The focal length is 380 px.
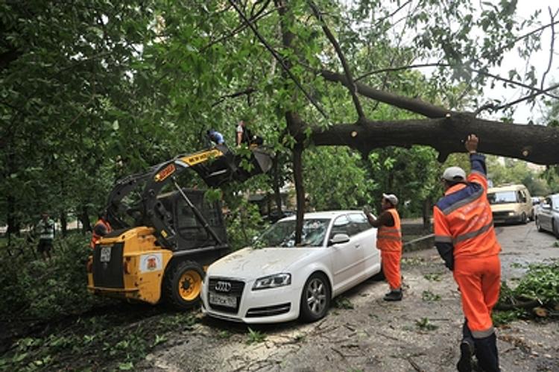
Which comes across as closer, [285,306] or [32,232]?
[285,306]

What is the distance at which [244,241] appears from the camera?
959 cm

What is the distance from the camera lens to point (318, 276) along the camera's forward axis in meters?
5.56

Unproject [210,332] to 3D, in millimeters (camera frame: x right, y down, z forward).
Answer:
(-981, 2089, 5359)

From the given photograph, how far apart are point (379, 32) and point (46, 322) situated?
307 inches

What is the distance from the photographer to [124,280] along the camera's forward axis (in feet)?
19.6

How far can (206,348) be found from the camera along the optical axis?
4.80m

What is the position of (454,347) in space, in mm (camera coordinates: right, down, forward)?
(1986, 1829, 4281)

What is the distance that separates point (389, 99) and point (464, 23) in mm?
1470

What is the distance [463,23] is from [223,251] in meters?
5.74

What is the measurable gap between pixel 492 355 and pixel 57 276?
30.1 ft

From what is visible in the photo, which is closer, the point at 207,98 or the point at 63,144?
the point at 207,98

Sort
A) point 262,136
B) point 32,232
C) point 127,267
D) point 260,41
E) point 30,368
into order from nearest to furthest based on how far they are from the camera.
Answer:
point 260,41 < point 30,368 < point 127,267 < point 262,136 < point 32,232

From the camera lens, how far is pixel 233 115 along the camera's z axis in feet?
27.1

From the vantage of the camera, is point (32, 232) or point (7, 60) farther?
point (32, 232)

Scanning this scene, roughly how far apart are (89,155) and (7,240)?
6652 mm

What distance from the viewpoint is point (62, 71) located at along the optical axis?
13.9ft

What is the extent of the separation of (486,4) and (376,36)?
1876 millimetres

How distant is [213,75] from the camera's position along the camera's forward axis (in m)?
3.56

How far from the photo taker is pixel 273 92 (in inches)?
160

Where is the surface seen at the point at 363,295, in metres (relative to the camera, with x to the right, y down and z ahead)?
(1.49, 1.95, 6.70)

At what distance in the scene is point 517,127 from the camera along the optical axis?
457 centimetres

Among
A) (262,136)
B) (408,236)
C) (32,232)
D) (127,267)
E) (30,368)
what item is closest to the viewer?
(30,368)
